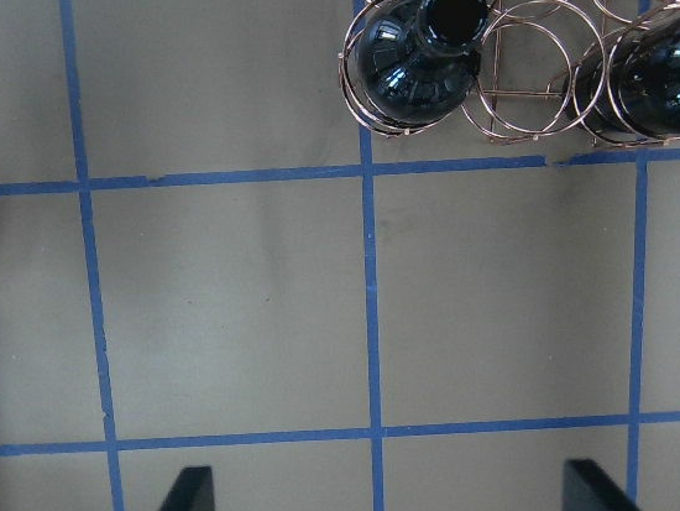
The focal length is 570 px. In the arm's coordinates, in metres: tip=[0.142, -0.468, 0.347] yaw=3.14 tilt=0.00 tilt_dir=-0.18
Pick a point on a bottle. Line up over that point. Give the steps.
Bottle: pixel (673, 76)
Spot straight below the gripper: (357, 294)
Offset right in the picture ≈ 0.181 m
Offset up in the picture ≈ 0.147 m
Picture right, in the arm's axes = (cos(yaw), sin(yaw)) = (cos(3.14), sin(3.14)) = (-1.000, 0.002)
Picture up, in the arm's axes = (-sin(yaw), cos(yaw)) = (-0.002, -1.000)
Move = offset right · picture right + offset up · picture up = 0.181 · (-1.000, 0.002) + 0.147 · (-0.002, -1.000) = (-0.181, -0.147) m
New position = tip + move = (0.142, -0.468) + (-0.181, -0.147) = (-0.039, -0.615) m
Distance to move = √((-0.181)² + (-0.147)²) = 0.233 m
Lined up to begin with (within 0.02 m)? 0.233 ≥ 0.02, so no
